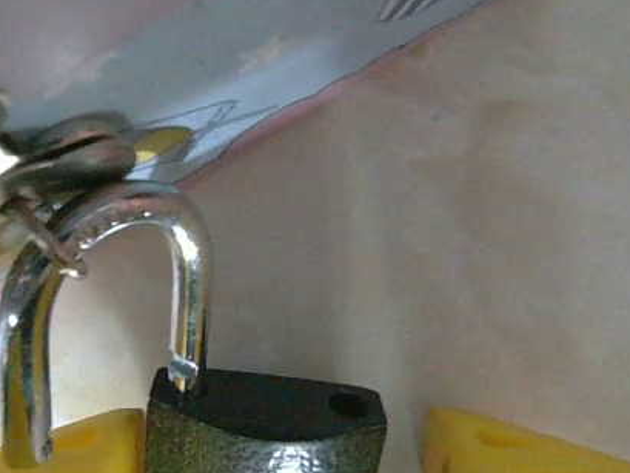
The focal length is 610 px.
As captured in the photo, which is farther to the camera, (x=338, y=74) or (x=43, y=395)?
(x=338, y=74)

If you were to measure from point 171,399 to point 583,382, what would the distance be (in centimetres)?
6.2

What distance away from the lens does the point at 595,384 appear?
9.5 cm

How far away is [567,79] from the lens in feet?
0.31

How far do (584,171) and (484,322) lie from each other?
0.03 meters

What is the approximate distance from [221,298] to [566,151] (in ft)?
0.19

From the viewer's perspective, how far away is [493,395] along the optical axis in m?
0.10

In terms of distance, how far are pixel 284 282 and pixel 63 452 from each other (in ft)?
0.13

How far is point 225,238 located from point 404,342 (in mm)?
33

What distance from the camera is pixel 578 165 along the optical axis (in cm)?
9.4

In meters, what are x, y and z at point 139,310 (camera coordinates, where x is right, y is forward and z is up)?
(-0.029, 0.100, -0.012)

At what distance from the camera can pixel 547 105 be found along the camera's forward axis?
0.09m

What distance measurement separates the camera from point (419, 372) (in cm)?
9.7

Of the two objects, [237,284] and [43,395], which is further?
[237,284]

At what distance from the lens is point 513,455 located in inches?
3.01

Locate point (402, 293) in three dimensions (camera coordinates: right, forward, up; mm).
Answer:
(14, 97, -9)

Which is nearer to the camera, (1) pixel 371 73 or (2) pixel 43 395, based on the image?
(2) pixel 43 395

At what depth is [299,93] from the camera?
8.6 cm

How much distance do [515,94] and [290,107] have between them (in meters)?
0.04

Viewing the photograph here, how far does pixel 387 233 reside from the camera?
0.10 metres

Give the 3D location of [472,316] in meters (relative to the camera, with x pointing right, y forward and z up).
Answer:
(0.024, 0.096, -0.012)
